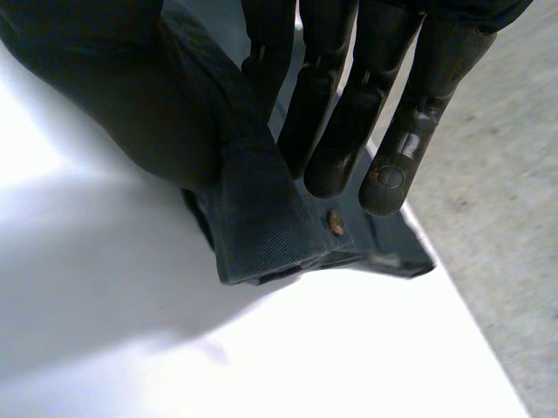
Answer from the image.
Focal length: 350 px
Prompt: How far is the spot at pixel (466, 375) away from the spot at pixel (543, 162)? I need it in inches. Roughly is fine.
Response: 13 inches.

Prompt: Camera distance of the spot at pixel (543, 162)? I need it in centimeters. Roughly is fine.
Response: 49 centimeters.

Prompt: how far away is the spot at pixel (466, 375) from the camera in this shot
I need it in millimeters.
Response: 396 millimeters.

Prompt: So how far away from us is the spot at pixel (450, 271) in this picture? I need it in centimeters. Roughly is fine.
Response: 57 centimeters.

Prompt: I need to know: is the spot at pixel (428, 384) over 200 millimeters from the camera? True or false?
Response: True.

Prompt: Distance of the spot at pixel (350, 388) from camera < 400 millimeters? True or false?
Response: True.

